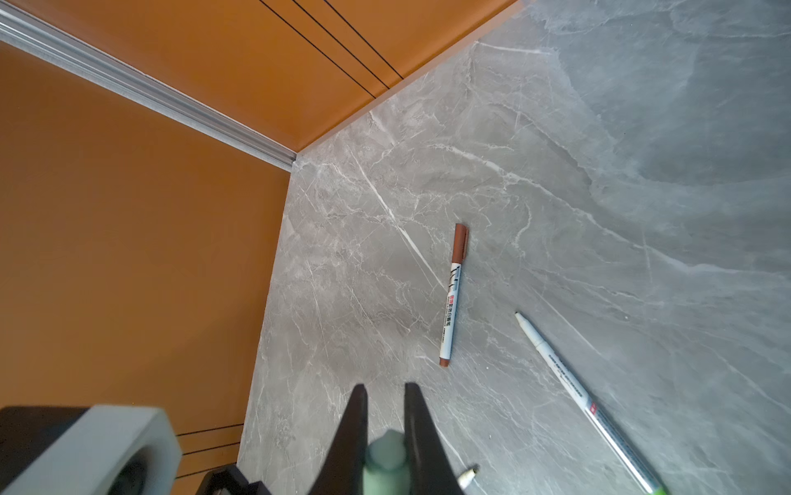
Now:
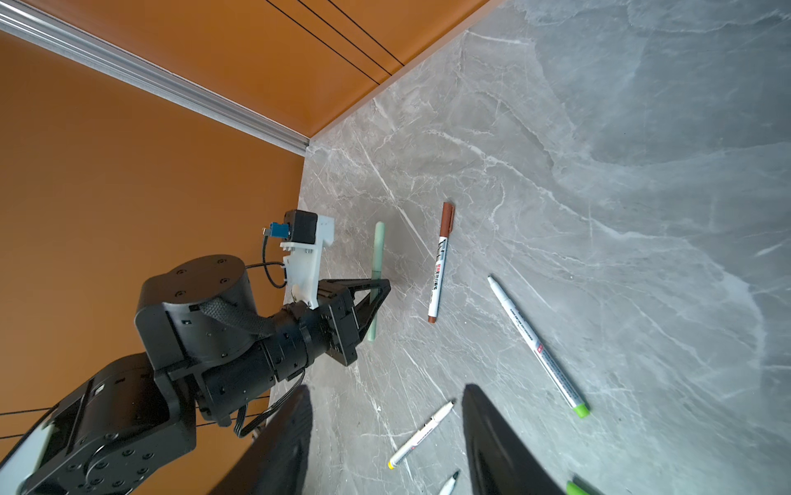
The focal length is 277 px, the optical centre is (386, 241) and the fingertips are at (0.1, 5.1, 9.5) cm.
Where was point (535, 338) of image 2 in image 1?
[585, 394]
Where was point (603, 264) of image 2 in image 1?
[669, 302]
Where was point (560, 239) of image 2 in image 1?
[607, 270]
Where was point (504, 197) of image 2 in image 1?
[530, 219]
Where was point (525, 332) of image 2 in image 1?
[571, 385]
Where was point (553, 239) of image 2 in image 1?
[598, 270]
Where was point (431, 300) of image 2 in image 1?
[442, 339]
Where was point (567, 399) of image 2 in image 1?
[635, 479]
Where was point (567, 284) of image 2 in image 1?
[621, 325]
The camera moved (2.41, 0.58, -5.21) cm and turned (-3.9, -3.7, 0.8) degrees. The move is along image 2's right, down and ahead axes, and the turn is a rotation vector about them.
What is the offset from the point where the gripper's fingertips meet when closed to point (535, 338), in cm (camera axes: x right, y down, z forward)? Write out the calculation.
Match in image 1: (585, 394)
Lens distortion: small
Corrected for the turn = (585, 394) rotated by (3.9, 3.7, -0.8) degrees = (608, 374)
Shift in x = 608 − 535 = 73 px
Pixels from centre = 608 − 386 = 222 px
Depth = (focal length × move right − pixels from centre × move ahead) / shift = (277 × 2.41 − 222 × (-5.21)) / 73 = (667.57 − (-1156.62)) / 73 = 1824.19 / 73 = 25.0 cm
Right of the camera ≈ 13.4 cm
Down from the camera ≈ 8.2 cm
Offset = (right, down, depth) − fingertips = (13.4, 8.2, 25.0) − (0.1, 5.1, 9.5) = (13.3, 3.1, 15.5) cm
If I closed now, would that point be between the fingertips? no
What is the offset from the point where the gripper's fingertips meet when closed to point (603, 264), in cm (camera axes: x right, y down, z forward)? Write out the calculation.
Match in image 1: (669, 302)
Lens distortion: small
Corrected for the turn = (669, 302) rotated by (3.9, 3.7, -0.8) degrees = (705, 282)
Shift in x = 705 − 603 = 102 px
Pixels from centre = 705 − 386 = 319 px
Depth = (focal length × move right − pixels from centre × move ahead) / shift = (277 × 2.41 − 319 × (-5.21)) / 102 = (667.57 − (-1661.99)) / 102 = 2329.56 / 102 = 22.8 cm
Right of the camera = (x − centre x) × depth / focal length = (603 − 386) × 22.8 / 277 = 17.9 cm
Down from the camera = (y − centre y) × depth / focal length = (264 − 241) × 22.8 / 277 = 1.9 cm
Offset = (right, down, depth) − fingertips = (17.9, 1.9, 22.8) − (0.1, 5.1, 9.5) = (17.8, -3.2, 13.3) cm
If I closed now, would that point be between the fingertips? no
